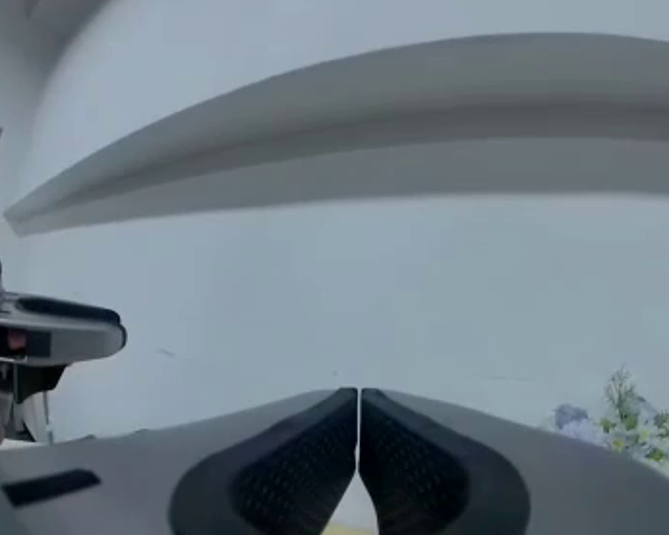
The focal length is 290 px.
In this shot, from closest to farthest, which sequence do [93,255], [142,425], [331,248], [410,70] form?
[410,70]
[331,248]
[142,425]
[93,255]

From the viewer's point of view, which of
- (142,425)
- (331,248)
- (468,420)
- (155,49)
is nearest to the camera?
(468,420)

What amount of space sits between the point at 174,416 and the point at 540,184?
2.972 feet

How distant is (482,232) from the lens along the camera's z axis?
0.408 m

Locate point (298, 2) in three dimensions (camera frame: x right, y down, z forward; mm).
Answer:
(-73, -458, 398)

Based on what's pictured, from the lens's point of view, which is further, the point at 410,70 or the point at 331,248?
the point at 331,248

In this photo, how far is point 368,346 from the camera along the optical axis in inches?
18.33

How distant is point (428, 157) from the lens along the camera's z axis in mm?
454

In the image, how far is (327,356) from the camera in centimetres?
49.4

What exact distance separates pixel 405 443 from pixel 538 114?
52.7 cm

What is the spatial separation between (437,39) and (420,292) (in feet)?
1.175

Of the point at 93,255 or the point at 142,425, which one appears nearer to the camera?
the point at 142,425

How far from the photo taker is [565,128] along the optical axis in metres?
0.357

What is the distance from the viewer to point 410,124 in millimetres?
470

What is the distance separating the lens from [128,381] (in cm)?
74.4

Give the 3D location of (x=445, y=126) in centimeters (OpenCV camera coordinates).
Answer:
(18.7, -24.2, 44.3)

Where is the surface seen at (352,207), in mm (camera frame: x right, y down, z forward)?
(31, -105, 503)

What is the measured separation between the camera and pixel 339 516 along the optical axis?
0.446m

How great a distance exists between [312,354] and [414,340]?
18.2 centimetres

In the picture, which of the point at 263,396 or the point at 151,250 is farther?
the point at 151,250

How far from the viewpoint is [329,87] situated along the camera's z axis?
416 millimetres

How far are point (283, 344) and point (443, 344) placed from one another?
286 mm

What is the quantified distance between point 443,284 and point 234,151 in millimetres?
546
